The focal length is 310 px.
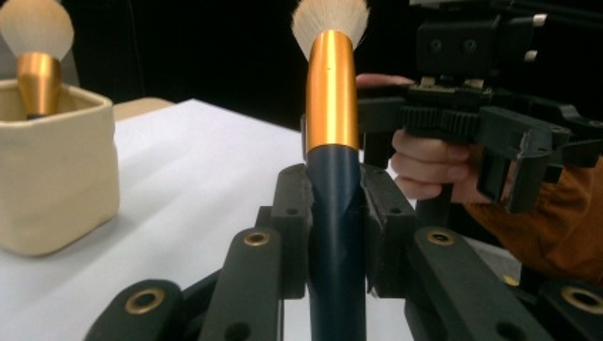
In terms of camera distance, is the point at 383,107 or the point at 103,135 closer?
the point at 383,107

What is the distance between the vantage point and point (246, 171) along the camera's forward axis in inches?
16.15

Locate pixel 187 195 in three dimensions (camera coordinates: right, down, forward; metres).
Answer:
(-0.126, 0.027, 0.337)

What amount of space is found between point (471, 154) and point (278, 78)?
906 millimetres

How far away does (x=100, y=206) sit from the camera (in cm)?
25.5

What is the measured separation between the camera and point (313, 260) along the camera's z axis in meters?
0.08

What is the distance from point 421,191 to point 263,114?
0.95 metres

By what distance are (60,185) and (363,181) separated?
22.5 cm

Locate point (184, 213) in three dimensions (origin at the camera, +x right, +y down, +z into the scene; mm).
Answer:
(-118, 43, 309)

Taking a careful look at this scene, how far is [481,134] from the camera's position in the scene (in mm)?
169

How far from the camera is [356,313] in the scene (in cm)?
7.3

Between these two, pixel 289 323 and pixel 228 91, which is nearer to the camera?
pixel 289 323

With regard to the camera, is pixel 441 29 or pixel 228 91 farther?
pixel 228 91

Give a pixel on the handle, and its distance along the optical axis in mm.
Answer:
(332, 213), 78 mm

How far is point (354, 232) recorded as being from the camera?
7.7 cm

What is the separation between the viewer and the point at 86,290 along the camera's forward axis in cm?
21.5

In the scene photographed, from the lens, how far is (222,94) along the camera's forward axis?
117.0 centimetres

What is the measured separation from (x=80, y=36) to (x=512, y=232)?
1.46 metres
